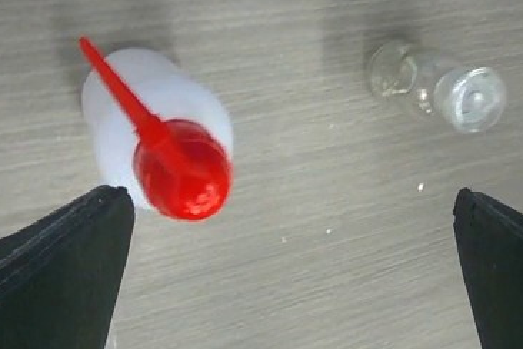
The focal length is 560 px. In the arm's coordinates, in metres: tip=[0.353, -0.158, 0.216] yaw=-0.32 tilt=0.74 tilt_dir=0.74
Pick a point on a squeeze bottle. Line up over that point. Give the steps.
Squeeze bottle: pixel (162, 129)
Where the gripper would land: (215, 130)
Gap right in the image ≈ -0.022 m
Gap up in the image ≈ 0.006 m
Image right, in the arm's axes = (cos(yaw), sin(yaw)) = (cos(-0.32), sin(-0.32)) = (0.949, -0.315)
Image up, in the arm's axes = (-sin(yaw), cos(yaw)) = (0.315, 0.949)
Move = gap right × image right + gap up × image up = -0.022 × (0.949, -0.315) + 0.006 × (0.315, 0.949) = (-0.019, 0.013) m
New position = tip + move = (0.353, -0.158) + (-0.019, 0.013) = (0.334, -0.145) m
Distance to move = √((-0.019)² + 0.013²) = 0.023 m
Lined up before moving (within 0.02 m)? 0.023 ≥ 0.02, so no
